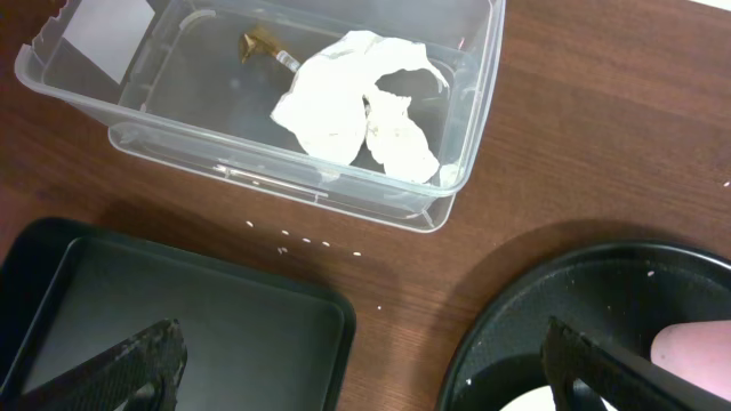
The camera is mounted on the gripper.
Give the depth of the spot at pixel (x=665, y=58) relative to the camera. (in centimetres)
It's 39.2 centimetres away.
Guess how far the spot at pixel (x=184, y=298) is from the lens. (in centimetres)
That's 31.6 centimetres.
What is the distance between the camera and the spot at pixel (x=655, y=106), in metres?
The camera is 0.376 metres from the spot at pixel (x=655, y=106).
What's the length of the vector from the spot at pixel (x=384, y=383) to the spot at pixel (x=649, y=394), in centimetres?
27.0 centimetres or so.
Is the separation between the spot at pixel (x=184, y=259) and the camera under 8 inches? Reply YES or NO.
NO.
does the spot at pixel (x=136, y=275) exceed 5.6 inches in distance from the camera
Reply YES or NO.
YES.
